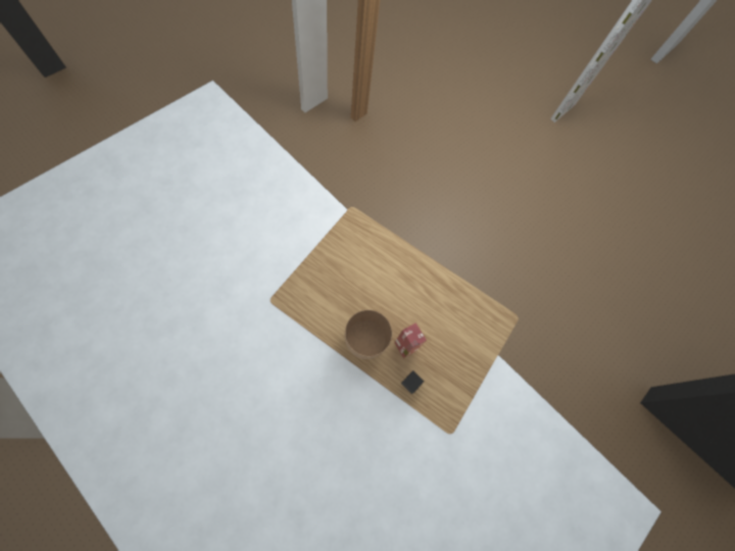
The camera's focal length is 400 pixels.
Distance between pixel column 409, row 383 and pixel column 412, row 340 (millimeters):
135
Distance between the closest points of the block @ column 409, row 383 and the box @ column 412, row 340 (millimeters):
42
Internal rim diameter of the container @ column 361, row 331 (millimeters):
121
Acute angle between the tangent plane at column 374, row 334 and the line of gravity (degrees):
90
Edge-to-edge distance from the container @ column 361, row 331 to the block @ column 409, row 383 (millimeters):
87
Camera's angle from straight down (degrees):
23
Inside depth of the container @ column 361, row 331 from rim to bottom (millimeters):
77
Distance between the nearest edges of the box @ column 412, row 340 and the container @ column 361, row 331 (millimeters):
17
